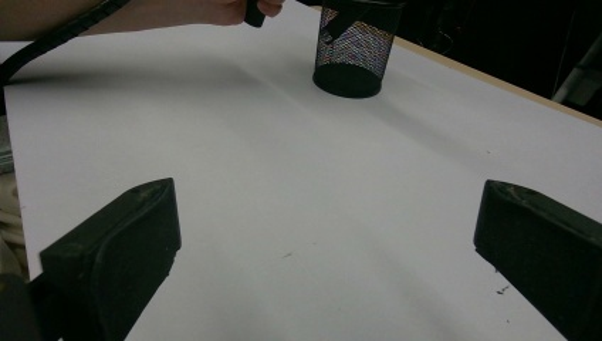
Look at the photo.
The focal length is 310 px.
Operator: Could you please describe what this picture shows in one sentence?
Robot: Two dark gripper fingers reach over a white tabletop, with a black mesh holder near the far edge and part of a person's arm and hand at the top.
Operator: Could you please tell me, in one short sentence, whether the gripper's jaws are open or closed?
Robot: The gripper's jaws are open.
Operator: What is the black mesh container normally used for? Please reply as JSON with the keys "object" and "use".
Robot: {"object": "black mesh container", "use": "holding pens, pencils and other small desk items"}
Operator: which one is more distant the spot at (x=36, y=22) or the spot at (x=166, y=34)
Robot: spot at (x=166, y=34)
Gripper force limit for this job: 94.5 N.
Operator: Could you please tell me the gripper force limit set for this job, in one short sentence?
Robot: The gripper force limit is 94.5 N.
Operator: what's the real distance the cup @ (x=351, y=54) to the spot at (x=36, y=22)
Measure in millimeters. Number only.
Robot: 291
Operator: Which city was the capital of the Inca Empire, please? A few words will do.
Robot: Cusco, in present-day Peru
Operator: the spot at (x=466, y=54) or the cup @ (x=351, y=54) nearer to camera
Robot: cup @ (x=351, y=54)
